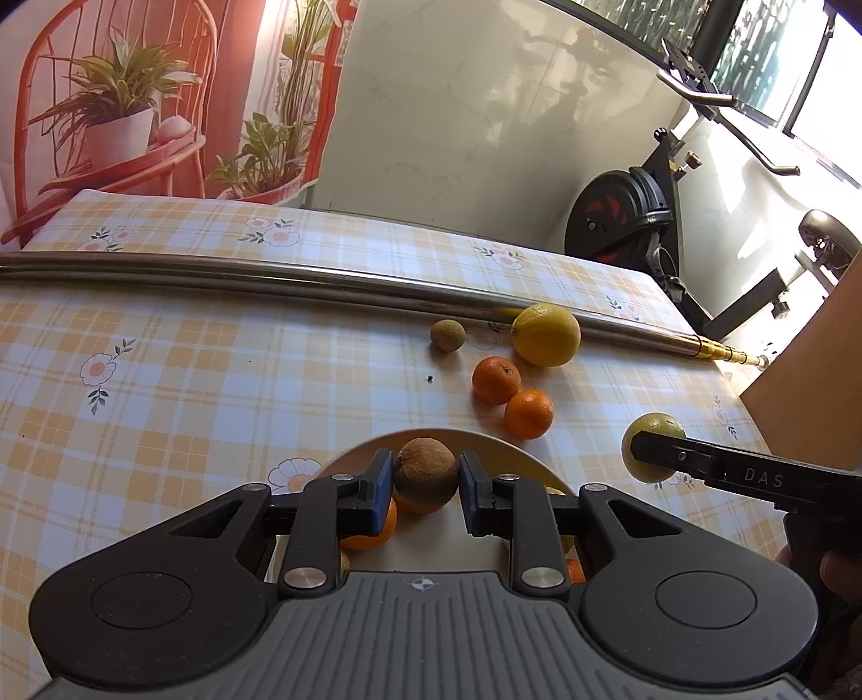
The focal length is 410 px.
### Teleop here, how wide is the small brown fruit located at (446,334) so I can set the jaws? Roughly is fine.
0.03 m

### Estimate depth: the pale plate located at (512,458). Roughly is fine.
0.25 m

### How far away does the long steel pole located at (269,274) sit from the point where this was shot? Roughly is fine.
0.31 m

### Please report the distance between the lens and the exercise bike located at (636,221). Roughly is fine.
1.05 m

### Given the small brown fruit located at (446,334) and the round brown fruit located at (425,471), return the one closer to the camera.
the round brown fruit

### What's the camera's distance to the big yellow lemon located at (544,334)? Roughly is fine.
0.33 m

